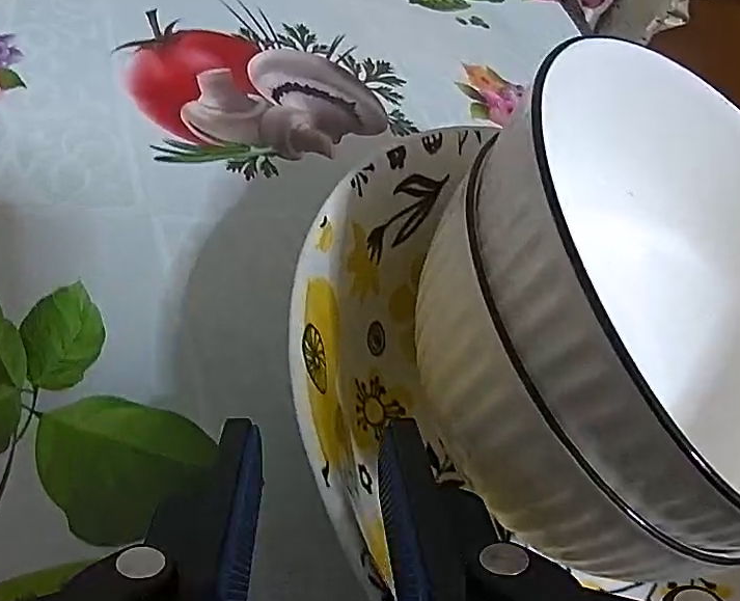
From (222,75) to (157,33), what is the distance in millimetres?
32

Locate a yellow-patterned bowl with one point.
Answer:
(334, 308)

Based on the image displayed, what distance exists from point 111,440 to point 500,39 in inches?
12.23

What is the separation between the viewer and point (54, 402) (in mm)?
134

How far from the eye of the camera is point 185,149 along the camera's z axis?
0.192m

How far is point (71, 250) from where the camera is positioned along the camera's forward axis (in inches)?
6.13

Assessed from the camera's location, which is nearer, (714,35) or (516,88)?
(516,88)

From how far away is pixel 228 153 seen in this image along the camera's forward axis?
200 millimetres

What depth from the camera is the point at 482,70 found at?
312 mm

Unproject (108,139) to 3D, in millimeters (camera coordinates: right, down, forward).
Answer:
(-80, -49, 180)

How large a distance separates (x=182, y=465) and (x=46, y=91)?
0.417ft

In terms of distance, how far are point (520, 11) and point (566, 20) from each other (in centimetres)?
3.2

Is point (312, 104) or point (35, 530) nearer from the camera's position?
point (35, 530)

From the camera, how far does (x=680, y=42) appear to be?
89.0 centimetres

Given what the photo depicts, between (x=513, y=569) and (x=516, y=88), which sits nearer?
(x=513, y=569)

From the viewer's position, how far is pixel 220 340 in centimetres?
16.3

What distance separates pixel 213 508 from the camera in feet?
0.301

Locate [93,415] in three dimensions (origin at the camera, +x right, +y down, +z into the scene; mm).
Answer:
(-63, 27, 137)
